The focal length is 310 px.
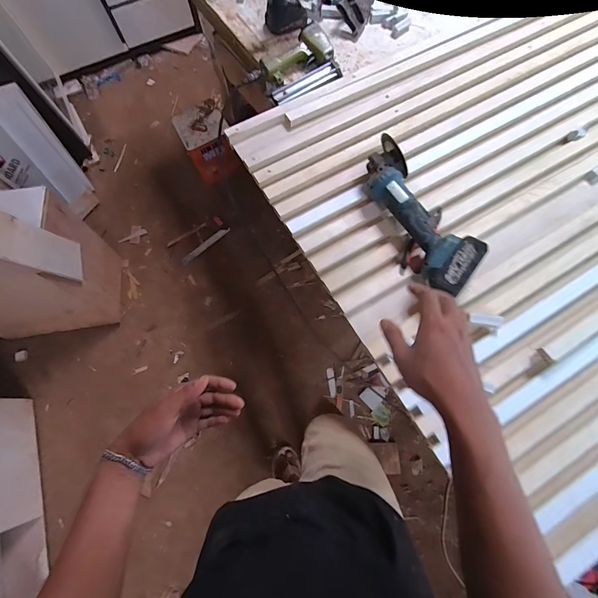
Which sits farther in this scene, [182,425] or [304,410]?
[304,410]

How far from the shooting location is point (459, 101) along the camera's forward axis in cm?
78.5

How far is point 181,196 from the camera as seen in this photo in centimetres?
199.5

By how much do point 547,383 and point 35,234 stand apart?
4.941 ft

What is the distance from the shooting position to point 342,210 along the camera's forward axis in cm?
68.3

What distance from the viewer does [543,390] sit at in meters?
0.559

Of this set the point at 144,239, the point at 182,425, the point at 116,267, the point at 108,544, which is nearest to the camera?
the point at 108,544

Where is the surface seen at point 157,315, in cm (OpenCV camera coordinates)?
(-73.8, 8.6, 162.6)

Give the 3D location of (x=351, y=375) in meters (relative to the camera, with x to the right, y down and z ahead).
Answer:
(0.249, 0.363, 1.474)

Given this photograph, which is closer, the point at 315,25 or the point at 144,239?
the point at 315,25

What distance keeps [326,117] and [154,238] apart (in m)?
1.381

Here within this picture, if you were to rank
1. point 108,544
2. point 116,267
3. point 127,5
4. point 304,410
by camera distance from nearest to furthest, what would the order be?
1. point 108,544
2. point 304,410
3. point 116,267
4. point 127,5

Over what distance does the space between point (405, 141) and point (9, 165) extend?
1.874 metres

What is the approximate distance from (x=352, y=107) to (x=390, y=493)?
84.9 cm

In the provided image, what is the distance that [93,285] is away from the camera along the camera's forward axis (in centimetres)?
137.4

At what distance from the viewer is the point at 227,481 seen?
134.8 centimetres

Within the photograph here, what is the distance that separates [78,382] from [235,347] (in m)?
0.784

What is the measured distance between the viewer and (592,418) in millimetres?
542

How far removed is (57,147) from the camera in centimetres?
166.8

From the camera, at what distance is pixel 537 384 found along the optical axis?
559mm

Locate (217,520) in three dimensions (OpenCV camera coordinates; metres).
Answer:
(-0.125, 0.342, 0.480)

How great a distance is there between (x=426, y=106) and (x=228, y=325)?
4.046ft
